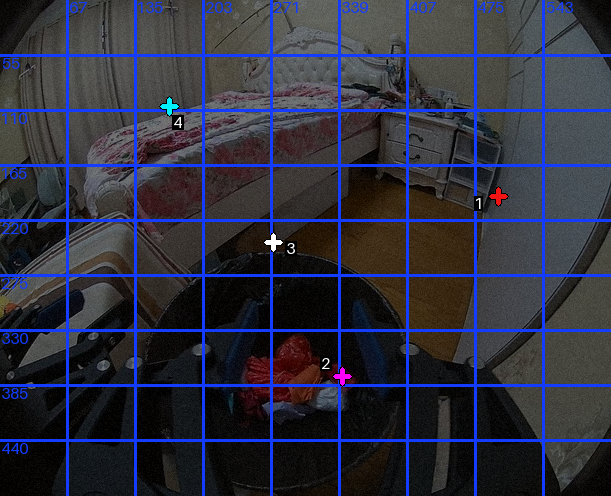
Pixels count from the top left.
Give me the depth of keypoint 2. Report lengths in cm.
25.8

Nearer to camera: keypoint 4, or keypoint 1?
keypoint 1

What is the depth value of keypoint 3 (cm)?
113.7

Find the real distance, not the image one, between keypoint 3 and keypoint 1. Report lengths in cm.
129.7

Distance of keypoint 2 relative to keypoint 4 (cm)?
314.6

